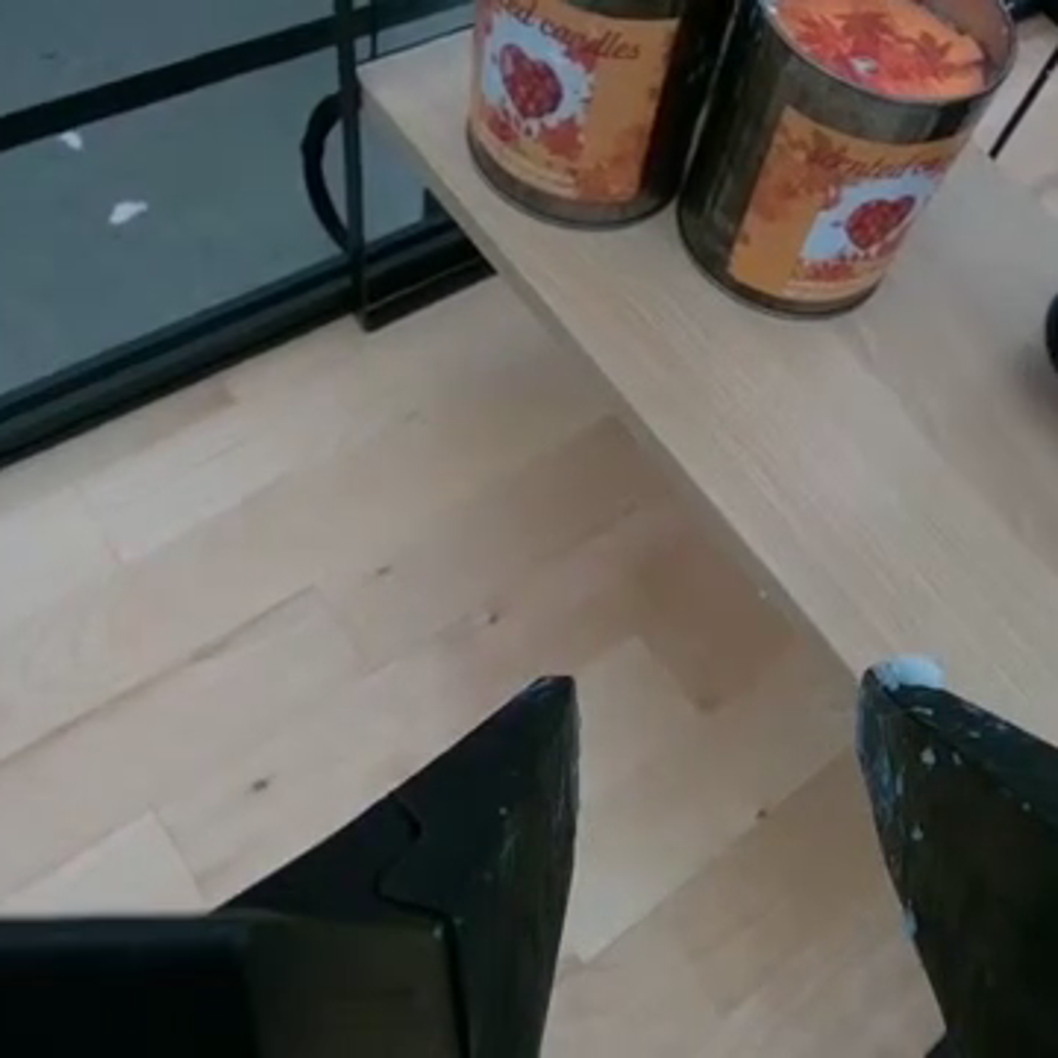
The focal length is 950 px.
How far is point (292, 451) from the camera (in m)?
0.425
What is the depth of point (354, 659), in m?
0.390
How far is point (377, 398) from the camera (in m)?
0.445
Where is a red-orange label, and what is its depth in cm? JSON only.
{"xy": [568, 63], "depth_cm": 26.2}
